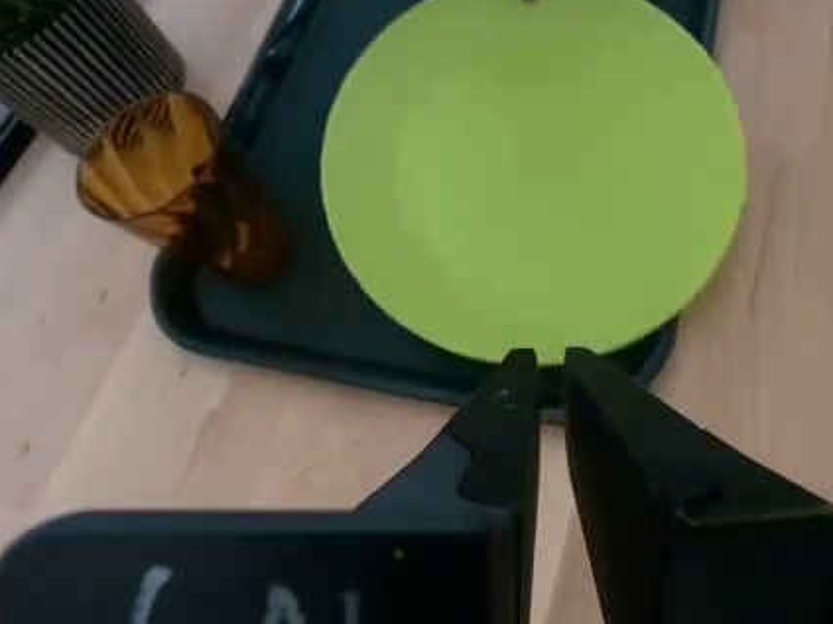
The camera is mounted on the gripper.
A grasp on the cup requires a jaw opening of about 78 mm.
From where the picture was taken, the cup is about 400 mm away.
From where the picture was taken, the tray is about 422 mm away.
